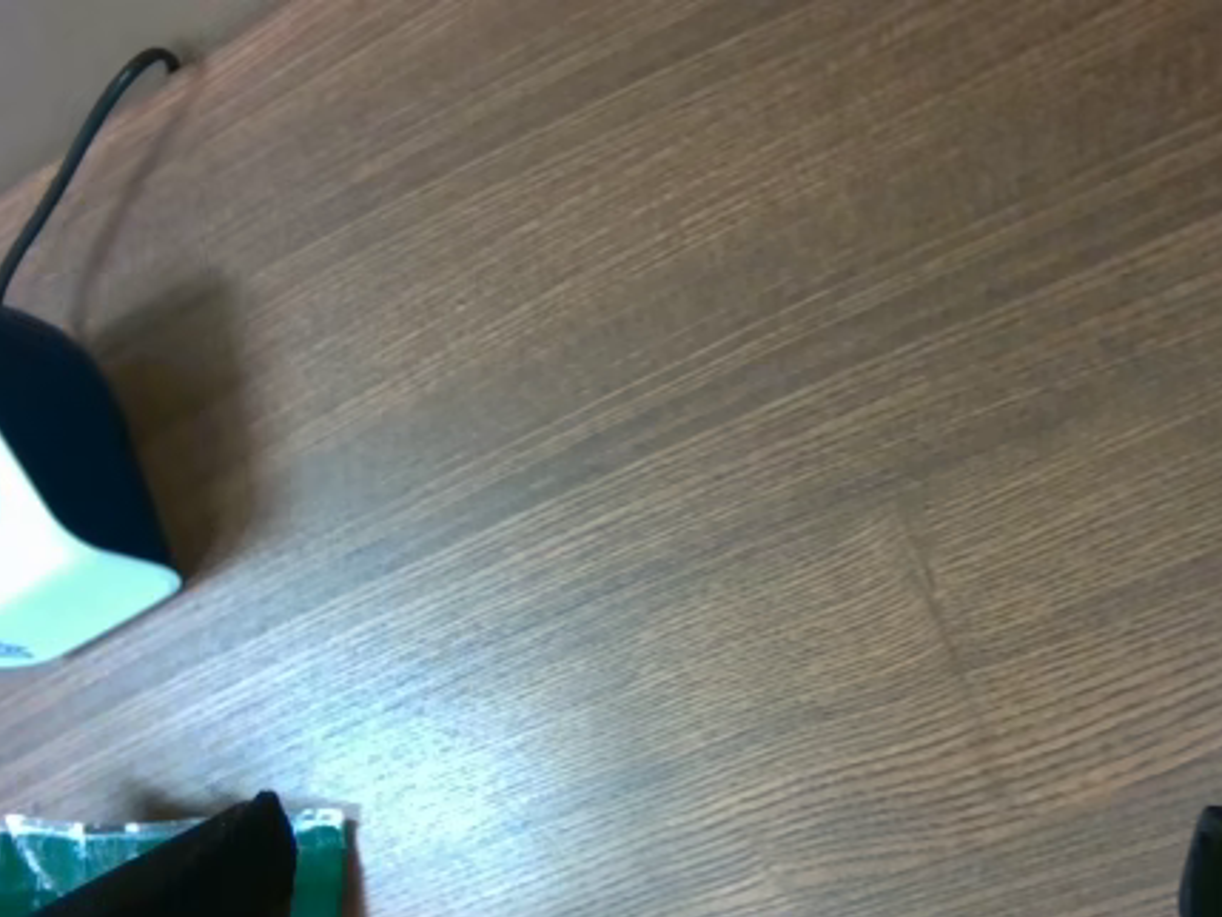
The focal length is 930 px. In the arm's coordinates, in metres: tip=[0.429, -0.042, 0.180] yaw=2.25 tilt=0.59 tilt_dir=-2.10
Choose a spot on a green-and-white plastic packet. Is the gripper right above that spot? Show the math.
Green-and-white plastic packet: pixel (15, 858)
Going straight down, the gripper lands at: (886, 700)
Gap right in the picture ≈ -0.337 m
Gap up in the picture ≈ -0.072 m
Picture right, in the arm's axes = (cos(yaw), sin(yaw)) = (cos(2.25), sin(2.25)) = (-0.628, 0.778)
Picture up, in the arm's axes = (-sin(yaw), cos(yaw)) = (-0.778, -0.628)
Move = gap right × picture right + gap up × picture up = -0.337 × (-0.628, 0.778) + (-0.072) × (-0.778, -0.628) = (0.268, -0.217) m
New position = tip + move = (0.429, -0.042) + (0.268, -0.217) = (0.697, -0.259) m
Length of the move = √(0.268² + (-0.217)²) = 0.345 m
Lined up (within 0.02 m)? 0.345 ≥ 0.02, so no
